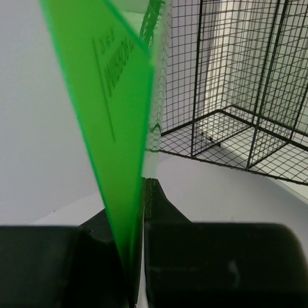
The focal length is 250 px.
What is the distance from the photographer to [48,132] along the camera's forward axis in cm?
39.6

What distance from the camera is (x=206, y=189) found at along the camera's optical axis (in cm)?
53.9

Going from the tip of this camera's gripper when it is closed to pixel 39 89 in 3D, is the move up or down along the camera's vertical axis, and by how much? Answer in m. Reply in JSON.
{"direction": "up", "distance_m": 0.110}

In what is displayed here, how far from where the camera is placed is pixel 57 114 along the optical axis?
0.390m

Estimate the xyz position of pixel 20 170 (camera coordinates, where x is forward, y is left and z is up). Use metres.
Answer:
(0.400, 0.214, -0.027)

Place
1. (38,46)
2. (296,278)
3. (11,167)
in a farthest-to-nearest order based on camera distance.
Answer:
1. (11,167)
2. (38,46)
3. (296,278)

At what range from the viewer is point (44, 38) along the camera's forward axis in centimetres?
32.4

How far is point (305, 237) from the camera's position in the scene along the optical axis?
0.454 m

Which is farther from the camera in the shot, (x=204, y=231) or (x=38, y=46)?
(x=38, y=46)

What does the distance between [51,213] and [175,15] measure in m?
0.426

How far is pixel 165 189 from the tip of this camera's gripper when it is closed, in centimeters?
39.8

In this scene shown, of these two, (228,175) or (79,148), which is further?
(228,175)

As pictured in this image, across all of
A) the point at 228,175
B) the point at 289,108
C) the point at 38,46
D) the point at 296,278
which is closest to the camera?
the point at 296,278

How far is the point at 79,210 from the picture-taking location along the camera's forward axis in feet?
1.618

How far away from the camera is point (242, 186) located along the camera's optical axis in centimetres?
54.5

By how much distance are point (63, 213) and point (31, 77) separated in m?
0.264

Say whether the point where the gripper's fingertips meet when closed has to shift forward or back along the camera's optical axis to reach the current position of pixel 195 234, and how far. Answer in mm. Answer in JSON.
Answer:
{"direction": "back", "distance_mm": 116}

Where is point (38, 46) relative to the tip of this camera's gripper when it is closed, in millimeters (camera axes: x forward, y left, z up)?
(177, 145, 158)

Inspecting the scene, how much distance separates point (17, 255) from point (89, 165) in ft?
1.514

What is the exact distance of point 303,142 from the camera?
1.405ft

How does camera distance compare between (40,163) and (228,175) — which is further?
(228,175)

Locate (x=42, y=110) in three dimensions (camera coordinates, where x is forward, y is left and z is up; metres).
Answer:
(0.373, 0.166, 0.065)

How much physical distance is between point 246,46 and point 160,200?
43.6 centimetres

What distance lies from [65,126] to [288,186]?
0.435 m

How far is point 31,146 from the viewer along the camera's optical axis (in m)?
0.391

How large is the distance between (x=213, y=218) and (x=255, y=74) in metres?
0.280

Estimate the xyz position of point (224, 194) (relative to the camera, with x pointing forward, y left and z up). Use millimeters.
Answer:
(530, -150, -86)
